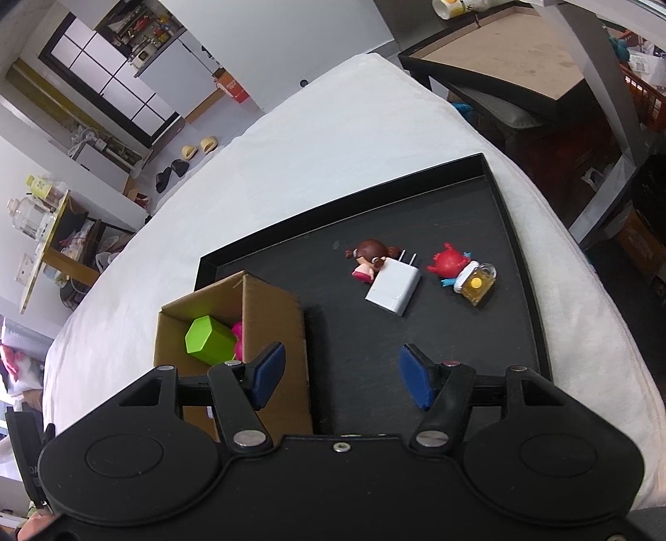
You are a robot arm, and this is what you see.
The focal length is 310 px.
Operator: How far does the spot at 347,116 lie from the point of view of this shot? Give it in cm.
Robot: 46.9cm
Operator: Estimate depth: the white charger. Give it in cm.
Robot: 28.6cm
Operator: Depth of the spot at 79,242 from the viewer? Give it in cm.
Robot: 133.0cm
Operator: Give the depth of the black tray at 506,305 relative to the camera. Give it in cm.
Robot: 24.9cm
